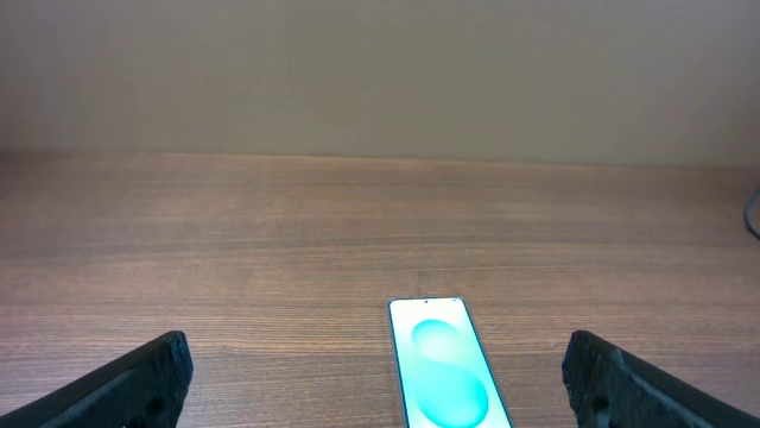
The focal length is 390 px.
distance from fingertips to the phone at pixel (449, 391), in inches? 8
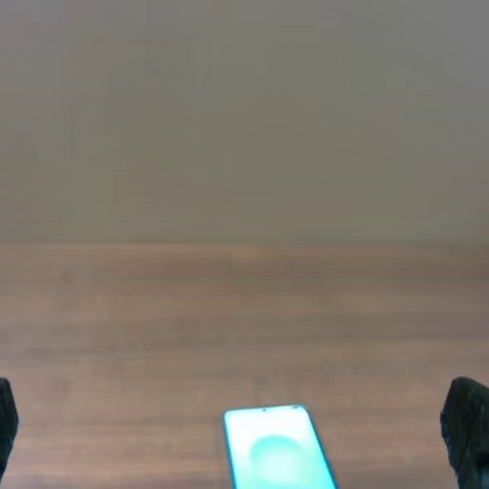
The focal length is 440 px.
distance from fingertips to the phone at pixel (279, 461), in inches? 10
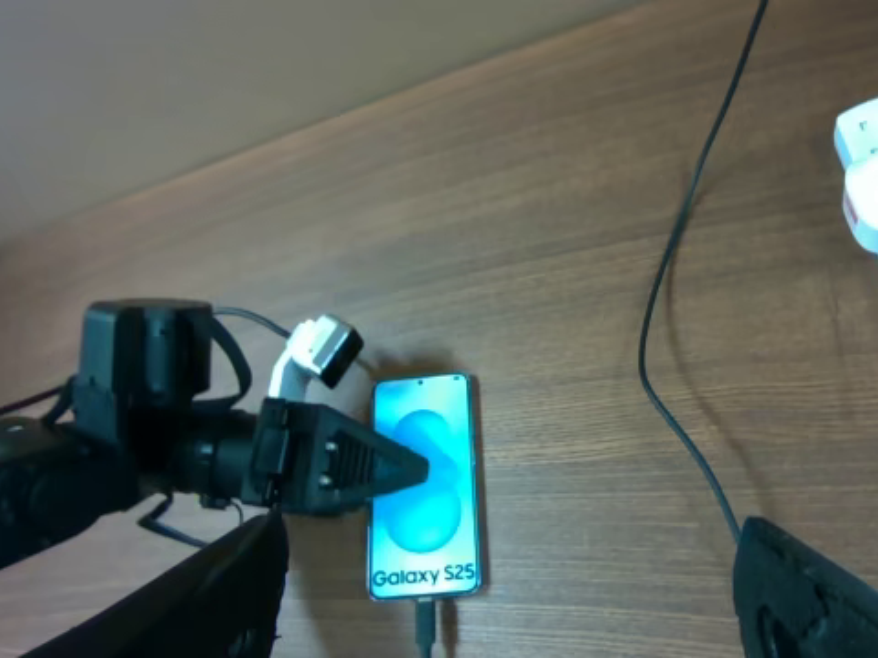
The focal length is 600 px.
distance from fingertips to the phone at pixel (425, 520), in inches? 12
